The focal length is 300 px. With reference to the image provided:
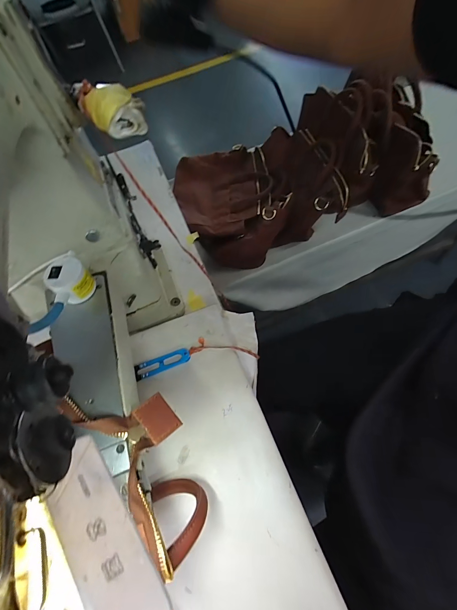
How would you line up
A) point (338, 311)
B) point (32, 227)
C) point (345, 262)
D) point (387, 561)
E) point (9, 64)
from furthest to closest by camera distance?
point (338, 311), point (345, 262), point (387, 561), point (32, 227), point (9, 64)

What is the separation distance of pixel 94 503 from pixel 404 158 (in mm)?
769

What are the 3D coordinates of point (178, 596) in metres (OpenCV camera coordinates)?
(-0.049, 0.282, 0.287)

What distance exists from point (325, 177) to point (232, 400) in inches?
20.96

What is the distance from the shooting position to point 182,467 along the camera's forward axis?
1.105 ft

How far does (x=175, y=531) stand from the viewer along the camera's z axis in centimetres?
31.2

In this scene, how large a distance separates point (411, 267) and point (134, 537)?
1.50 metres

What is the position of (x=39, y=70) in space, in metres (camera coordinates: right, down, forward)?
(-0.144, -0.179, 0.226)

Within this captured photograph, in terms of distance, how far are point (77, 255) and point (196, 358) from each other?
0.19m

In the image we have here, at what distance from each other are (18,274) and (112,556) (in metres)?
0.30

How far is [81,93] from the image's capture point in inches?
9.60

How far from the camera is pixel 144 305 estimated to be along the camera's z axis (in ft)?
1.31

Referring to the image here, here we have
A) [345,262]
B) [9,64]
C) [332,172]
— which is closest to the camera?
[9,64]

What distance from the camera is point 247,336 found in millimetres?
439

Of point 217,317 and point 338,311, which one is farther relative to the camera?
point 338,311

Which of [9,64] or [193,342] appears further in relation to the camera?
[193,342]

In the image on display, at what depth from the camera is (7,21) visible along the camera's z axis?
0.19m

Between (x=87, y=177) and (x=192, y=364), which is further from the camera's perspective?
(x=192, y=364)

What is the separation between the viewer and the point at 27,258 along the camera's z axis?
0.30 m

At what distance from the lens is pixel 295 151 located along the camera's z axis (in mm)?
768

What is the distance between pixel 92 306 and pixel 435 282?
4.853 feet

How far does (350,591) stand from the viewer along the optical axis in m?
0.36

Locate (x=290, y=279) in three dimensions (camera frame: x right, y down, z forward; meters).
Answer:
(0.173, -0.071, 0.820)
